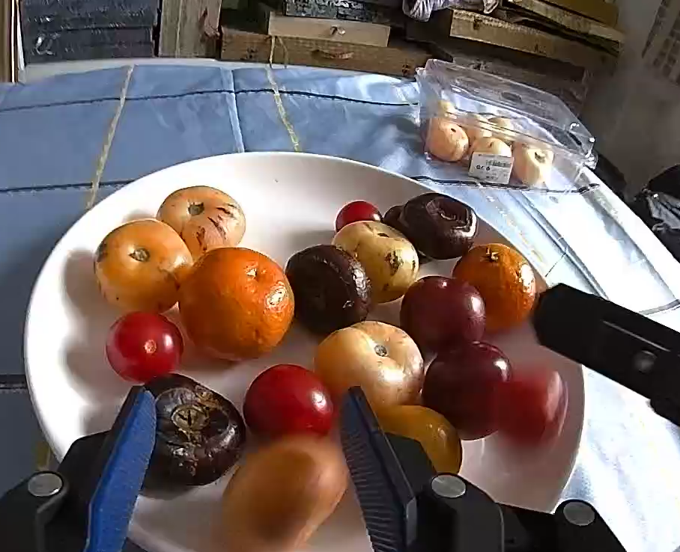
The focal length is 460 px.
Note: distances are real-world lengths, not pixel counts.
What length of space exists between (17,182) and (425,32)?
49.16 inches

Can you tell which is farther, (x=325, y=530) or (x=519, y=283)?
(x=519, y=283)

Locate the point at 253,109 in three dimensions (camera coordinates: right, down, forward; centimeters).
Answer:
(-7.8, -15.9, 41.4)

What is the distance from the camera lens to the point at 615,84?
1.349m

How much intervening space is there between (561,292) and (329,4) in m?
1.222

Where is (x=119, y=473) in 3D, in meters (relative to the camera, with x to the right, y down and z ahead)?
(-0.043, 0.041, 0.080)

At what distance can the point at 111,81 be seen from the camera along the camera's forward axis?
0.418m

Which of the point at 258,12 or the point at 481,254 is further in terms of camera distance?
the point at 258,12

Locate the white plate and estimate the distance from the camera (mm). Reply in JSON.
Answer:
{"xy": [67, 370], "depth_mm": 152}

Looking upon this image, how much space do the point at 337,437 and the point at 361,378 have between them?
0.93 inches

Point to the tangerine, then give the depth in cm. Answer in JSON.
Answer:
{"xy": [236, 303], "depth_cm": 17.1}

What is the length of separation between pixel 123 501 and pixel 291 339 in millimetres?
132

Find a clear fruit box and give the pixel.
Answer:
(502, 131)

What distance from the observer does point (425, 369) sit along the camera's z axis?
0.659 ft

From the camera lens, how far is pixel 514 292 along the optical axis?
0.731ft

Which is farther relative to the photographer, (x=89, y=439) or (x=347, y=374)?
(x=347, y=374)

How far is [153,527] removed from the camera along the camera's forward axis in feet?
0.368

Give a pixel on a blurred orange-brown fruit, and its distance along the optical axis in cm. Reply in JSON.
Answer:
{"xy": [284, 494], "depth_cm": 12.2}

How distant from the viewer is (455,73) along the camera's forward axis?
0.418 m

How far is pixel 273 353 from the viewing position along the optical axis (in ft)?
0.660

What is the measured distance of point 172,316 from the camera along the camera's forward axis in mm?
191
